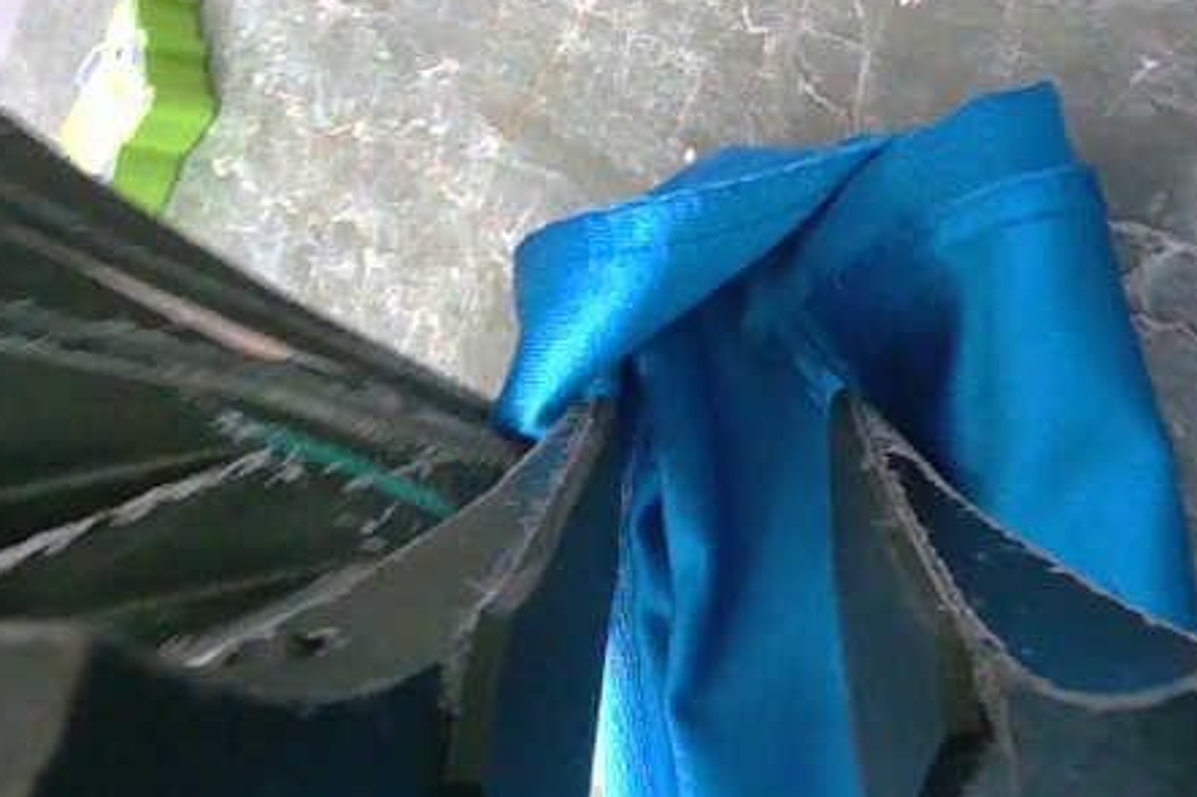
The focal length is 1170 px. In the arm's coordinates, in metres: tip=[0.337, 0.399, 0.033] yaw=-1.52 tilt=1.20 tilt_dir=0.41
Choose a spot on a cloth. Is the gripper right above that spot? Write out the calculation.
Cloth: pixel (887, 268)
Where the gripper would land: (778, 428)
Gap right in the picture ≈ 0.023 m
Gap up in the picture ≈ 0.018 m
Picture right, in the arm's axes = (cos(yaw), sin(yaw)) = (cos(-1.52), sin(-1.52)) = (0.051, -0.999)
Picture up, in the arm's axes = (-sin(yaw), cos(yaw)) = (0.999, 0.051)
Move = gap right × picture right + gap up × picture up = 0.023 × (0.051, -0.999) + 0.018 × (0.999, 0.051) = (0.019, -0.022) m
Goal = tip + move = (0.337, 0.399) + (0.019, -0.022) = (0.356, 0.377) m
Length of the move = √(0.019² + (-0.022)²) = 0.029 m
Lined up (within 0.02 m)? 0.029 ≥ 0.02, so no
